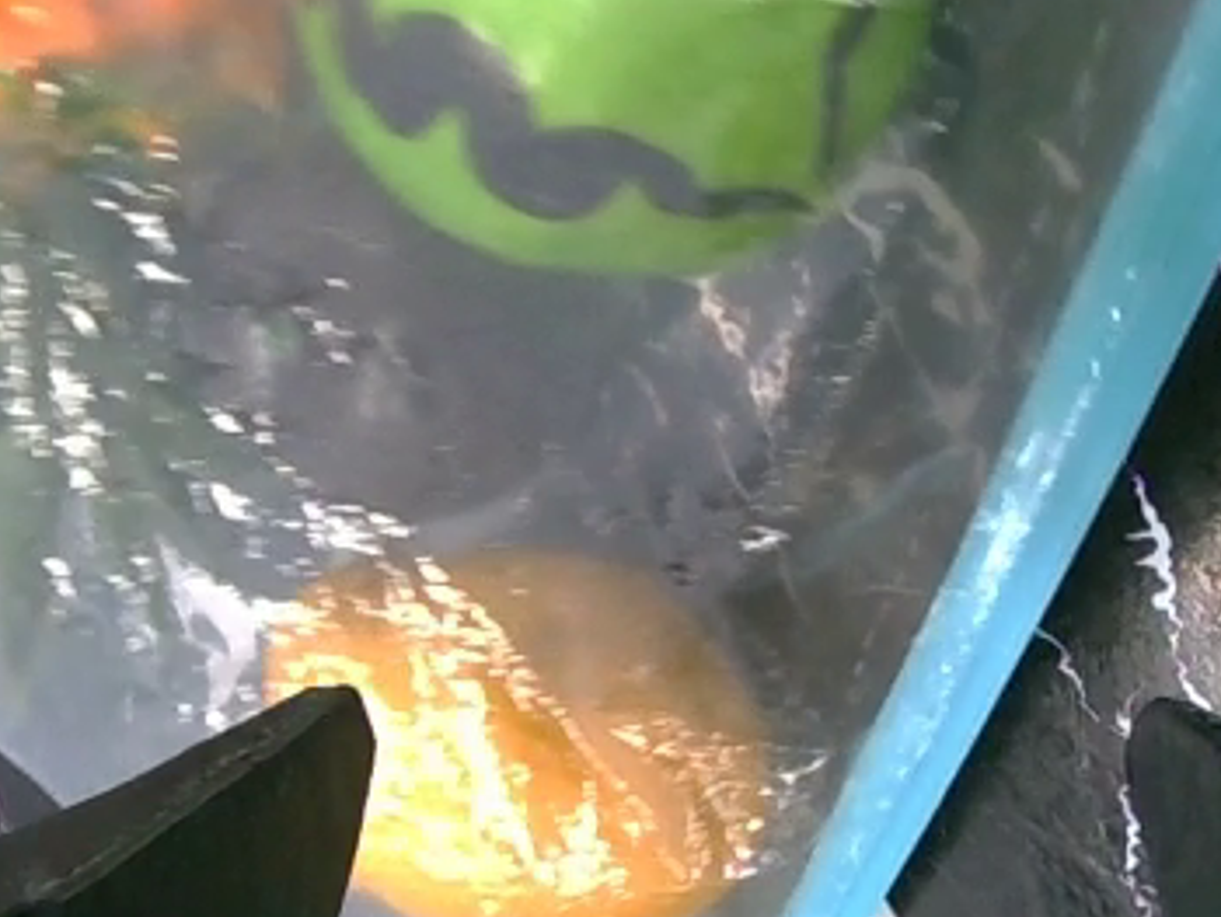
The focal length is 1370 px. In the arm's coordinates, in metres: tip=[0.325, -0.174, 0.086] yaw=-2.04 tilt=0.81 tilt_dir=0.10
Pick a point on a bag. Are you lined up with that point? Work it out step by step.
Bag: pixel (542, 228)
Where the gripper would land if lowered straight down: (922, 635)
Offset right in the picture ≈ -0.035 m
Offset up in the picture ≈ 0.054 m
Picture right, in the arm's axes = (cos(yaw), sin(yaw)) = (cos(-2.04), sin(-2.04)) = (-0.452, -0.892)
Picture up, in the arm's axes = (-sin(yaw), cos(yaw)) = (0.892, -0.452)
Move = offset right · picture right + offset up · picture up = -0.035 · (-0.452, -0.892) + 0.054 · (0.892, -0.452) = (0.064, 0.007) m
Target = tip + move = (0.325, -0.174) + (0.064, 0.007) = (0.389, -0.167) m
Length of the move = √(0.064² + 0.007²) = 0.064 m
Lined up (within 0.02 m)? 0.064 ≥ 0.02, so no
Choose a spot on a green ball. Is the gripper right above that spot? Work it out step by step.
Green ball: pixel (619, 12)
Where the gripper would land if lowered straight down: (922, 635)
Offset right in the picture ≈ -0.018 m
Offset up in the picture ≈ 0.076 m
Picture right, in the arm's axes = (cos(yaw), sin(yaw)) = (cos(-2.04), sin(-2.04)) = (-0.452, -0.892)
Picture up, in the arm's axes = (-sin(yaw), cos(yaw)) = (0.892, -0.452)
Move = offset right · picture right + offset up · picture up = -0.018 · (-0.452, -0.892) + 0.076 · (0.892, -0.452) = (0.076, -0.018) m
Target = tip + move = (0.325, -0.174) + (0.076, -0.018) = (0.401, -0.192) m
Length of the move = √(0.076² + (-0.018)²) = 0.078 m
Lined up (within 0.02 m)? 0.078 ≥ 0.02, so no
